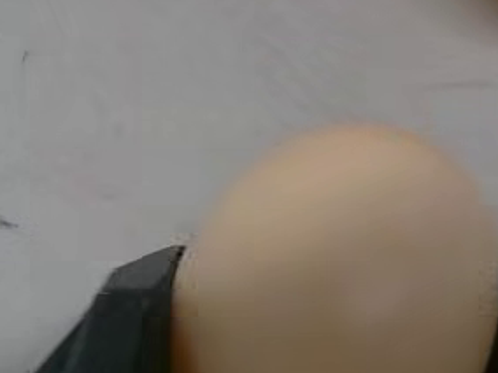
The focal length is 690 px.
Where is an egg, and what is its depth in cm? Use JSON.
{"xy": [337, 286], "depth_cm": 7.5}
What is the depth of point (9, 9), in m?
0.122
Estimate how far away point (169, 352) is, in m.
0.083
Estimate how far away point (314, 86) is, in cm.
11.8
